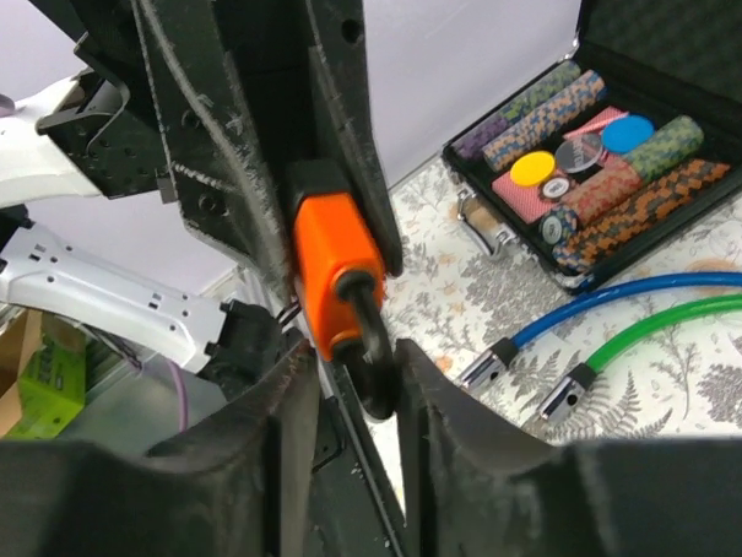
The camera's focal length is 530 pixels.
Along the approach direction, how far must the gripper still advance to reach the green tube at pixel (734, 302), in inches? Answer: 6.9 in
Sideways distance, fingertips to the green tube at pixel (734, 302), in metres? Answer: 0.301 m right
